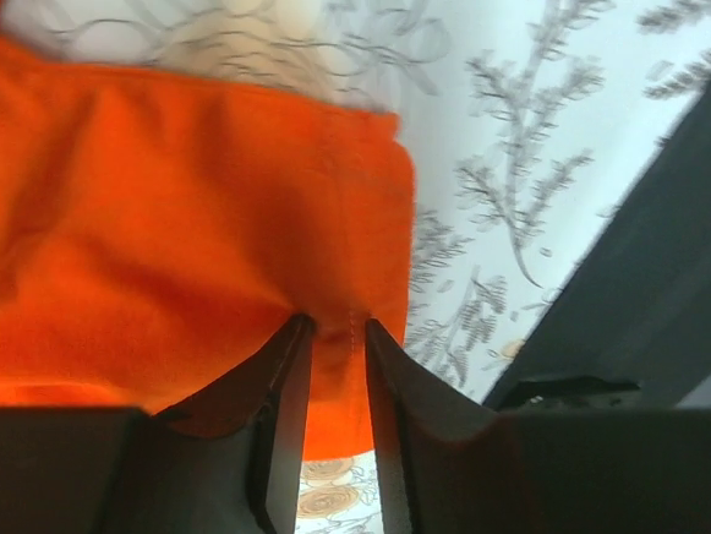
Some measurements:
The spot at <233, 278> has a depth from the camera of 12.5 cm.
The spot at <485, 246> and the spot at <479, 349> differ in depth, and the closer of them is the spot at <485, 246>.
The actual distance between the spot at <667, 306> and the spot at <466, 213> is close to 11.6 cm.
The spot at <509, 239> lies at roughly 14.7 cm from the camera.
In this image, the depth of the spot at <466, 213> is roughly 13.6 cm.
